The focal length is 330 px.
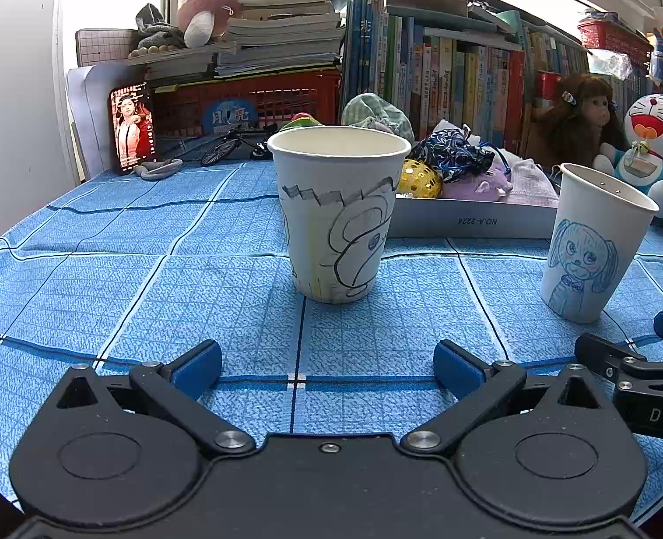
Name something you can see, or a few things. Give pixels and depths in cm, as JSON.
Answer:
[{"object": "yellow perforated ball", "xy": [420, 178], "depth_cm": 29.4}, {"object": "dark floral pouch", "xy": [453, 154], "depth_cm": 29.5}, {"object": "black-line cup", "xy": [338, 213], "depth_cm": 15.4}, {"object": "phone", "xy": [131, 125], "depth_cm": 44.2}, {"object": "dog cup", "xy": [595, 244], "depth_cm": 14.4}, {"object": "blue checked tabletop", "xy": [114, 297], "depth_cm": 18.4}]

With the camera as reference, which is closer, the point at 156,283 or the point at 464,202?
the point at 156,283

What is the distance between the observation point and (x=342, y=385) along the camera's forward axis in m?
0.14

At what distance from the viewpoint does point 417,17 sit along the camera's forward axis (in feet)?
1.46

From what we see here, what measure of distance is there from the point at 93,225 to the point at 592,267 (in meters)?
0.44

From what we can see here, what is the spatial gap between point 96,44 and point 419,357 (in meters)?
0.65

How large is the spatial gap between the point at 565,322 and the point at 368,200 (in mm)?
153

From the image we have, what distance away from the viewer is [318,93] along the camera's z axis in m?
0.49

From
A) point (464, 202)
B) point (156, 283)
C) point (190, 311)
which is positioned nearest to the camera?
point (190, 311)

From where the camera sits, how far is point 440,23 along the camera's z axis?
1.479 ft

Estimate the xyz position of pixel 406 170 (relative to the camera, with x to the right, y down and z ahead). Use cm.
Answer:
(7.3, -9.6, 30.3)

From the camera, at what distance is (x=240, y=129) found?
1.657ft

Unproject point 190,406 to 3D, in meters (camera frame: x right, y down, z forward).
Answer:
(-0.034, 0.034, 0.070)

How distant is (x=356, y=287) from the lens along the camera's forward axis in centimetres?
18.8

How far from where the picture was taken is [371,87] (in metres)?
0.50

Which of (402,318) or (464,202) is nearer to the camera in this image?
(402,318)

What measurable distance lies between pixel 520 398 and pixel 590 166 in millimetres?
577

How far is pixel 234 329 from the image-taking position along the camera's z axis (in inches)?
6.61
